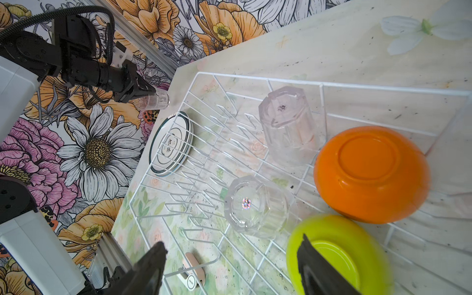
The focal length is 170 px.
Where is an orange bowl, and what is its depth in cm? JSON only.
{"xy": [372, 177], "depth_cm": 17.0}
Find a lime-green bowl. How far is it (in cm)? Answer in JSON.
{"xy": [341, 241], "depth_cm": 17.2}
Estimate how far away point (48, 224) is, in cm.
31.9
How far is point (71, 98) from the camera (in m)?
0.56
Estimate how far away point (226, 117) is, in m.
0.45
